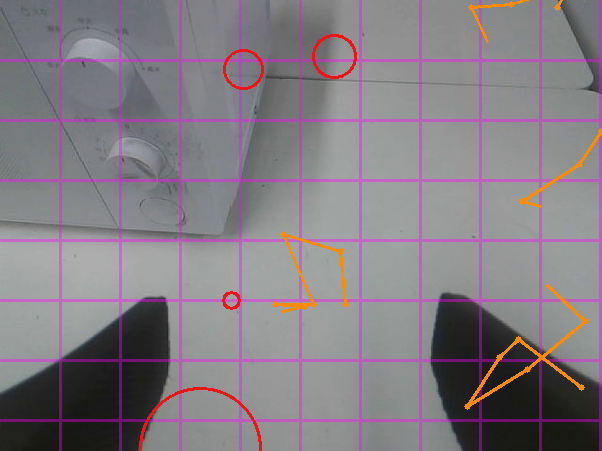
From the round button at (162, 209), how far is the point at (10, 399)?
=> 32.0 centimeters
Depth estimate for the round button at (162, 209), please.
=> 38.4 centimeters
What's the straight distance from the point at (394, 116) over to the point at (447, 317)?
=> 44.2 centimeters
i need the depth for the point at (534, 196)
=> 45.2 centimeters
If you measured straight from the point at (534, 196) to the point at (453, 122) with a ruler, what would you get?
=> 12.1 centimeters
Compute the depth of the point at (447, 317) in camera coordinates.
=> 11.1 centimeters
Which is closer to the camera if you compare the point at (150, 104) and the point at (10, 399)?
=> the point at (10, 399)
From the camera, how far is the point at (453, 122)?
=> 52.2 centimeters
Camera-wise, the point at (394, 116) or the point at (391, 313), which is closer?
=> the point at (391, 313)
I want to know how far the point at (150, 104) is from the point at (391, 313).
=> 23.7 centimeters
